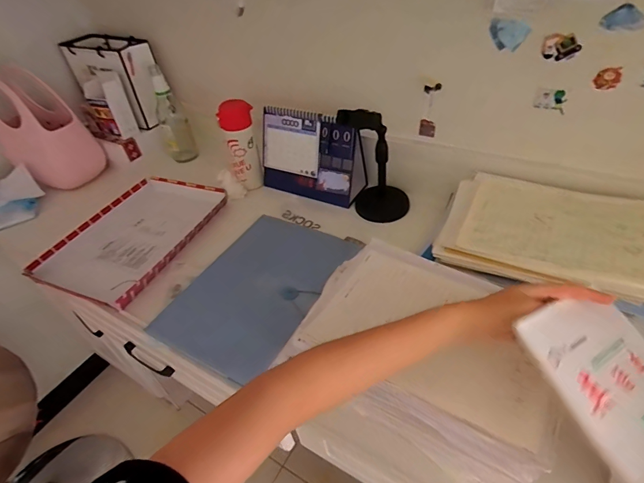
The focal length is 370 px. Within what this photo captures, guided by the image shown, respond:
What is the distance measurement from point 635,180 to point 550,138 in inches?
5.32

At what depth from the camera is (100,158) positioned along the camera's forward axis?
97.7 centimetres

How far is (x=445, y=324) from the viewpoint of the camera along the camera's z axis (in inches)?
14.63

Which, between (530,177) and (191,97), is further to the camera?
(191,97)

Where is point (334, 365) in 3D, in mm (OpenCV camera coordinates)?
(12, 115, 348)

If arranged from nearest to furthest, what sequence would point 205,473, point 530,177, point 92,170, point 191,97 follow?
point 205,473 → point 530,177 → point 191,97 → point 92,170

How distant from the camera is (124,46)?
2.800 ft

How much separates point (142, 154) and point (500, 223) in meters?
0.860

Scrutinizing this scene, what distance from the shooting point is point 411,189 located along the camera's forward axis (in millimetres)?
766

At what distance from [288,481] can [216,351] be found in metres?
0.599

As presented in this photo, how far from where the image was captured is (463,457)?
398mm

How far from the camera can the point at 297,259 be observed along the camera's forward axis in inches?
29.12

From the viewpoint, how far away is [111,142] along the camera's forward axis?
930mm

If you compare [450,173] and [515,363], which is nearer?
[515,363]

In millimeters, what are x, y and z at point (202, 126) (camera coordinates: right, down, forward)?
(-293, -282, 918)

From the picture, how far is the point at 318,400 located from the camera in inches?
13.20

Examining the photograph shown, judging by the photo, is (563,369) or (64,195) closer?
(563,369)

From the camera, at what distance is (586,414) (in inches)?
12.59

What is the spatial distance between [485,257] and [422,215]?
0.211 m

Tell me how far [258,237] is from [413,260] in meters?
0.325

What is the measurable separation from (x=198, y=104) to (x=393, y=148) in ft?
1.533

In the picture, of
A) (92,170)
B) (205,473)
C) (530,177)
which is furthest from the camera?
(92,170)

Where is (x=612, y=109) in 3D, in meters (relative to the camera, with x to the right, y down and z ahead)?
(0.425, -0.194, 0.547)
